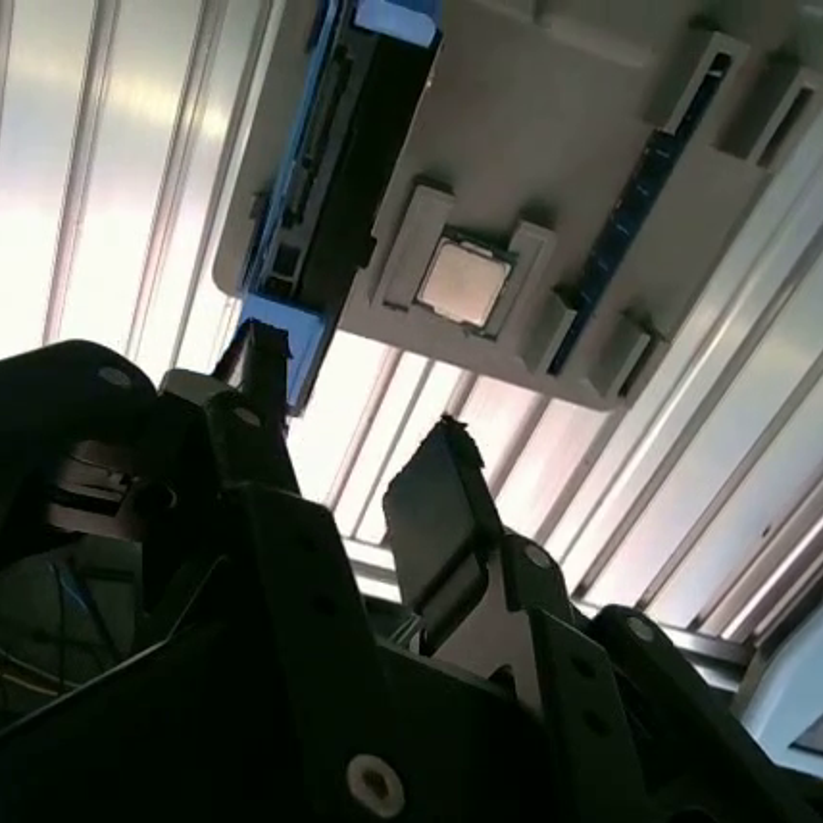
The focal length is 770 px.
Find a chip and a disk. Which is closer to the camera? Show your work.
Chip: pixel (468, 279), depth ~ 33.3 cm
Disk: pixel (333, 174), depth ~ 17.9 cm
Comparison: 17.9 < 33.3
Answer: disk
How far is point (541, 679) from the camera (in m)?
0.09
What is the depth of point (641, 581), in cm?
44.3
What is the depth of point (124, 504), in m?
0.11
